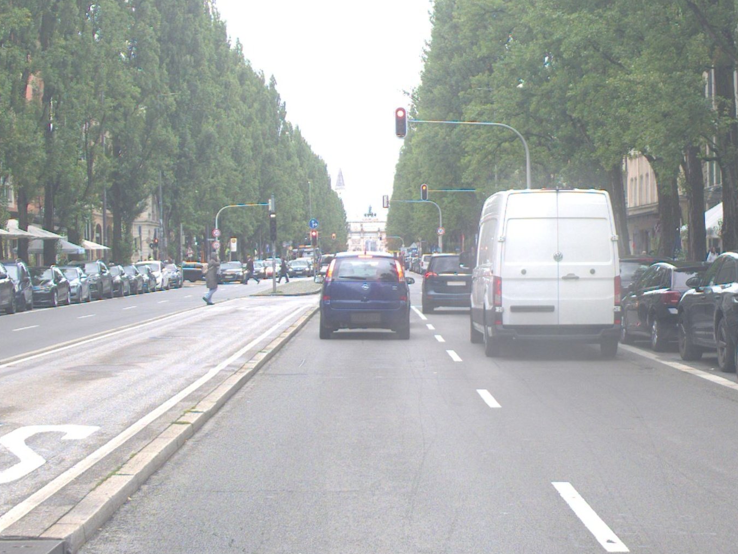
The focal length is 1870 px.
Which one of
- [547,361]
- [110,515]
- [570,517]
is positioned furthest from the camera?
[547,361]

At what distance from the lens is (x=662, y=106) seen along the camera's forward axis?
50.5 meters

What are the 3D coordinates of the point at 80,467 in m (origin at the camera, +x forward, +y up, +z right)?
(12.57, -1.27, -1.94)

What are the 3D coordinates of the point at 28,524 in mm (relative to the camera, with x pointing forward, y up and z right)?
(9963, -1307, -1813)

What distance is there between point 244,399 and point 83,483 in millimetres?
7617

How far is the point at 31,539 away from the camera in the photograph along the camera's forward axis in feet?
31.0

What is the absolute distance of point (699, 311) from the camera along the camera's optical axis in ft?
90.6

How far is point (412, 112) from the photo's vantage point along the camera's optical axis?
60.6 metres

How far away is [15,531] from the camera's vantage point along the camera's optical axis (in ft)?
31.8

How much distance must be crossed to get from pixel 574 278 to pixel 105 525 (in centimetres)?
1765

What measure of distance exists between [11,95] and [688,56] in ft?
106

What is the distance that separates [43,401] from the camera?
58.7ft

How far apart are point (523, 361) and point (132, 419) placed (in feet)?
37.4

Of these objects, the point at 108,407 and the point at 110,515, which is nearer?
the point at 110,515

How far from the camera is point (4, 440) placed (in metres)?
14.3

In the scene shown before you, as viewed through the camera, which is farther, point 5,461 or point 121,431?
point 121,431

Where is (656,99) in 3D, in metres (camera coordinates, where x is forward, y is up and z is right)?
(50.83, 4.81, 7.85)

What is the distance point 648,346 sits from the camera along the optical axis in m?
31.0

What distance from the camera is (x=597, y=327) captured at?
27266 mm

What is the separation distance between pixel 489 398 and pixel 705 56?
30858 millimetres

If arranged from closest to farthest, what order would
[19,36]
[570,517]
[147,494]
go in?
[570,517]
[147,494]
[19,36]

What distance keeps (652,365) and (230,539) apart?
1683cm

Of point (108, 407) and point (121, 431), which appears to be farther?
point (108, 407)
